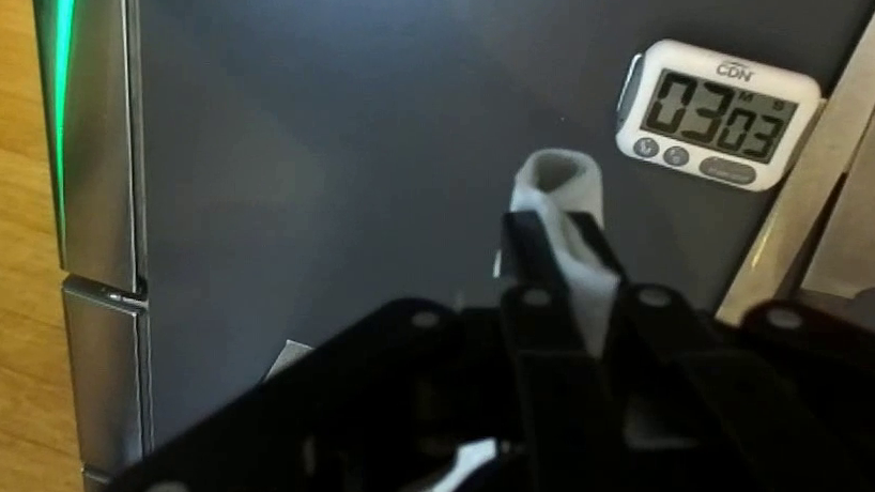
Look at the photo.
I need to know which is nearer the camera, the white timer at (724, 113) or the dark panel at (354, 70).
The white timer is the nearer one.
